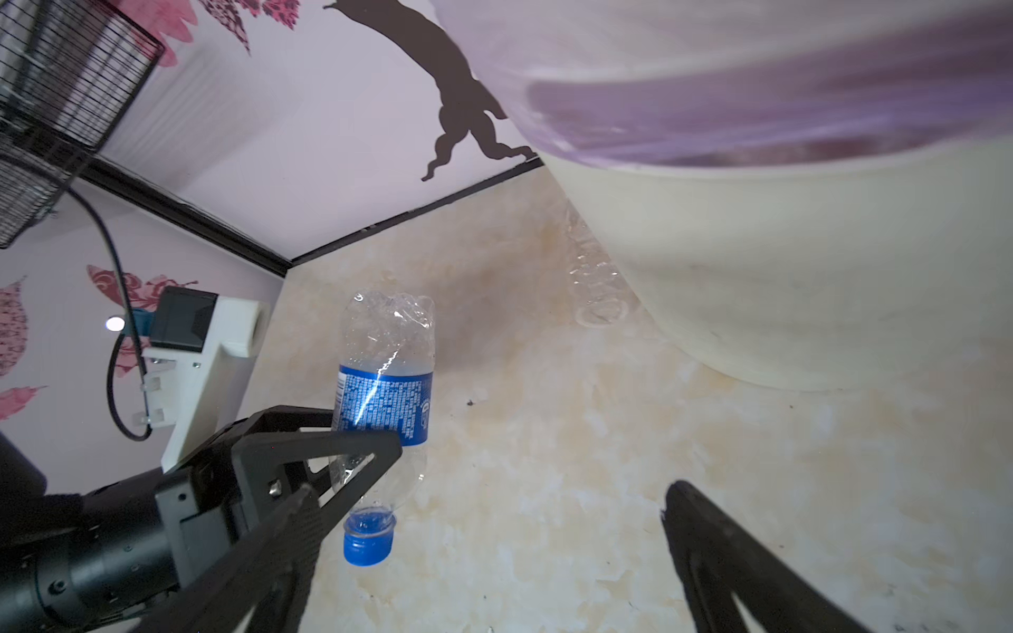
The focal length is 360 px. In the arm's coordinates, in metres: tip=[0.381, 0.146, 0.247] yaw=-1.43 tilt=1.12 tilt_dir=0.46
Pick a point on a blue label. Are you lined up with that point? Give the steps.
Blue label: pixel (385, 403)
Spot straight below the gripper: (659, 524)
Gap right in the picture ≈ -0.105 m
Gap up in the picture ≈ 0.056 m
Picture right, in the arm's axes = (cos(yaw), sin(yaw)) = (cos(-1.43), sin(-1.43)) = (0.140, -0.990)
Picture up, in the arm's axes = (-sin(yaw), cos(yaw)) = (0.990, 0.140)
Move = gap right * picture right + gap up * picture up = -0.105 * (0.140, -0.990) + 0.056 * (0.990, 0.140) = (0.041, 0.112) m
Target = tip + move = (0.381, 0.146) + (0.041, 0.112) = (0.422, 0.258) m
Distance to move = sqrt(0.041^2 + 0.112^2) = 0.119 m
Lined up (within 0.02 m)? 0.119 >= 0.02, so no
